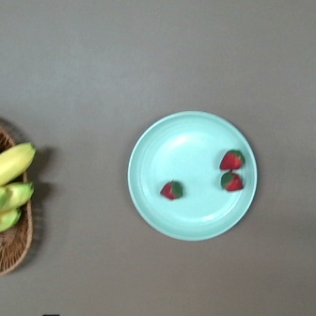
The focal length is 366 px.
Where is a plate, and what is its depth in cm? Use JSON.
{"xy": [189, 216], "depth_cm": 59.1}
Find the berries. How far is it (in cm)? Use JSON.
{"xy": [172, 191], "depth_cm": 55.6}
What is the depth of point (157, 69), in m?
0.551
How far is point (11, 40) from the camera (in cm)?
55.5
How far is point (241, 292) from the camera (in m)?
0.623
